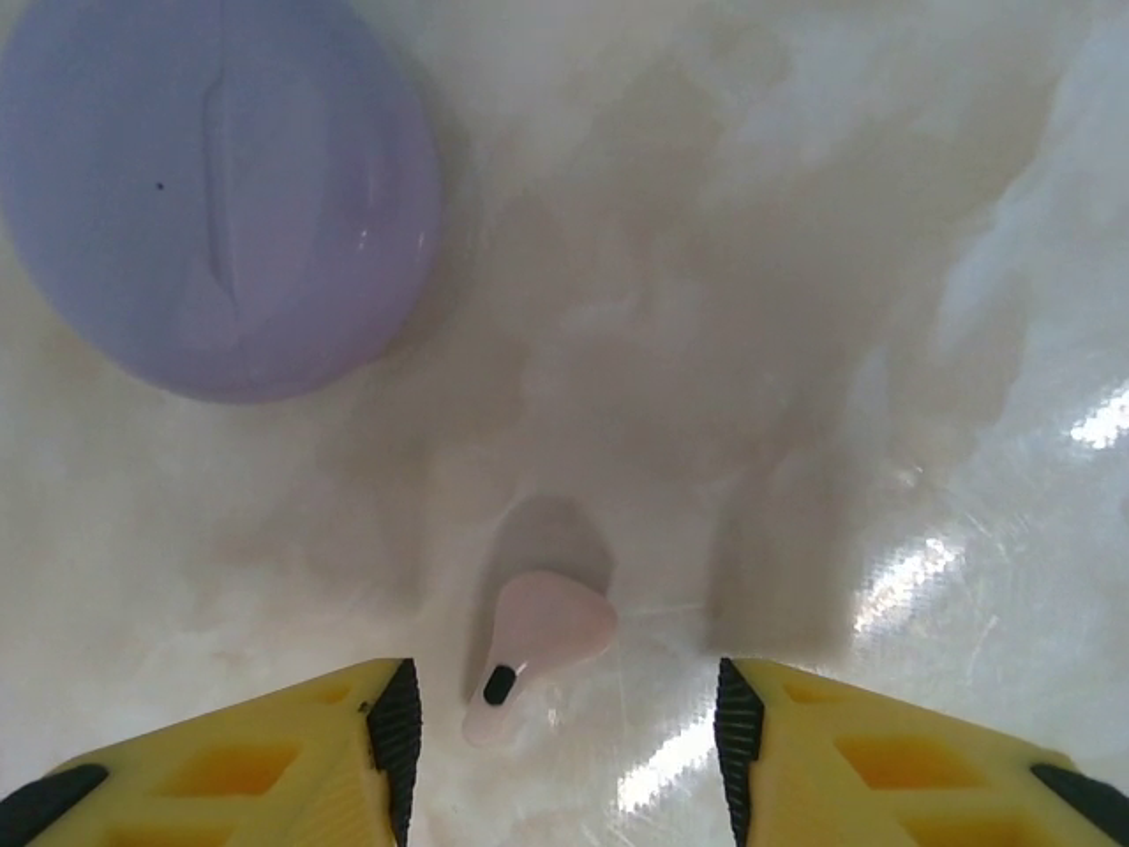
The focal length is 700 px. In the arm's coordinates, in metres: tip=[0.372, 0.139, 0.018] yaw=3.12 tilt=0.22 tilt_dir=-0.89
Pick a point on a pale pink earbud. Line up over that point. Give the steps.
Pale pink earbud: at (554, 625)
Where the gripper would land: (575, 665)
Offset right in the picture: about -0.003 m
Offset up in the picture: about 0.007 m
Picture right, in the arm's axes = (cos(yaw), sin(yaw)) = (cos(3.12), sin(3.12)) = (-1.000, 0.022)
Picture up, in the arm's axes = (-sin(yaw), cos(yaw)) = (-0.022, -1.000)
Move = offset right * picture right + offset up * picture up = -0.003 * (-1.000, 0.022) + 0.007 * (-0.022, -1.000) = (0.003, -0.007) m
New position = tip + move = (0.372, 0.139) + (0.003, -0.007) = (0.375, 0.132) m
Distance to move = sqrt(0.003^2 + (-0.007)^2) = 0.008 m
Lined up to begin with (within 0.02 m)? 0.008 < 0.02, so yes
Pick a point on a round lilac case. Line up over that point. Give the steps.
Round lilac case: at (221, 175)
Where the gripper would land: (575, 665)
Offset right in the picture: about -0.034 m
Offset up in the picture: about 0.065 m
Picture right, in the arm's axes = (cos(yaw), sin(yaw)) = (cos(3.12), sin(3.12)) = (-1.000, 0.022)
Picture up, in the arm's axes = (-sin(yaw), cos(yaw)) = (-0.022, -1.000)
Move = offset right * picture right + offset up * picture up = -0.034 * (-1.000, 0.022) + 0.065 * (-0.022, -1.000) = (0.033, -0.066) m
New position = tip + move = (0.372, 0.139) + (0.033, -0.066) = (0.405, 0.073) m
Distance to move = sqrt(0.033^2 + (-0.066)^2) = 0.074 m
Lined up to begin with (within 0.02 m)? 0.074 >= 0.02, so no
